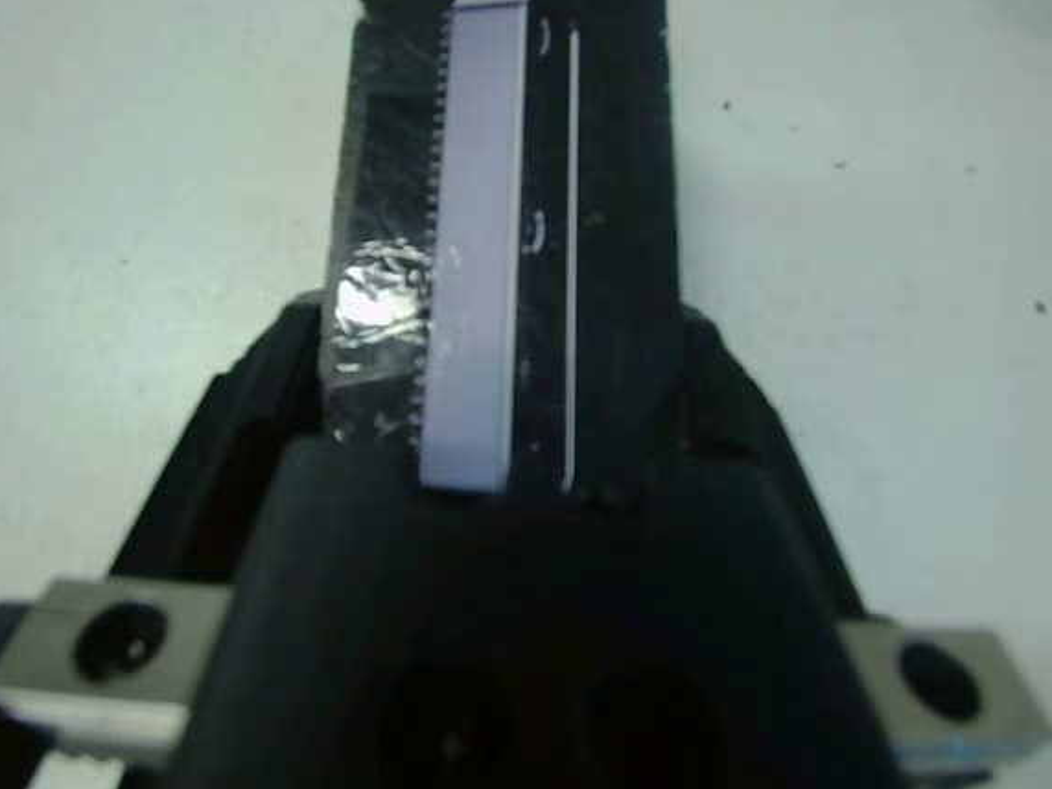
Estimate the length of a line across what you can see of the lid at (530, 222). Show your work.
Physical span ≈ 5.7 cm
Opposite edges: (336, 211), (674, 231)
Span in pixels = √((674 − 336)² + (231 − 211)²) = 339 px
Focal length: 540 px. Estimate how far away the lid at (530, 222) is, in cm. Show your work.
Distance = focal length × physical span / span in pixels = 540 × 5.7 / 339 = 9.1 cm
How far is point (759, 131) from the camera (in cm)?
15.2
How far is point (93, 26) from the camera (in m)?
0.15
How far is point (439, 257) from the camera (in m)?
0.09
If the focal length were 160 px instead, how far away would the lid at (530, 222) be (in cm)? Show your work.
Distance = focal length × physical span / span in pixels = 160 × 5.7 / 339 = 2.7 cm
